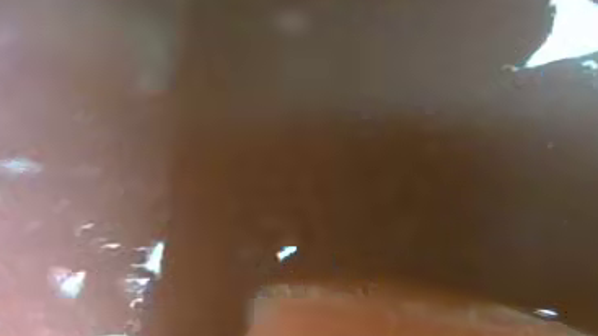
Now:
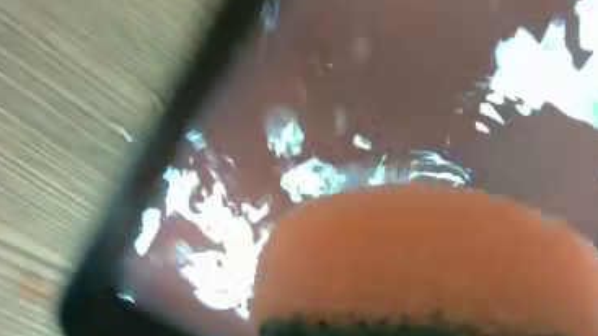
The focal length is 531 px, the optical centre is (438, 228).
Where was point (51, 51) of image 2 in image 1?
out of view
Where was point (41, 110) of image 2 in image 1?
out of view
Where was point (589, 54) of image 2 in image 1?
out of view
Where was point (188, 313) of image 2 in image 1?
out of view
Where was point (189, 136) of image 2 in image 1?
out of view
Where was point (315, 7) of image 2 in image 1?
out of view
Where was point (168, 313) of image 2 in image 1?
out of view
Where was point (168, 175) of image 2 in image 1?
out of view
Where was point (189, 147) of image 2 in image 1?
out of view
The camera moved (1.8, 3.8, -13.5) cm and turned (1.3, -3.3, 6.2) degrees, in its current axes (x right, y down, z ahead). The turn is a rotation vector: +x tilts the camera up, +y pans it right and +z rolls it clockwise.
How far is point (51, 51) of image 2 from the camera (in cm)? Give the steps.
In image 1: out of view, so can't triangulate
Depth by eye ≈ 19.8 cm
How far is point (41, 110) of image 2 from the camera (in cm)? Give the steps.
In image 1: out of view, so can't triangulate
Depth by eye ≈ 20.8 cm
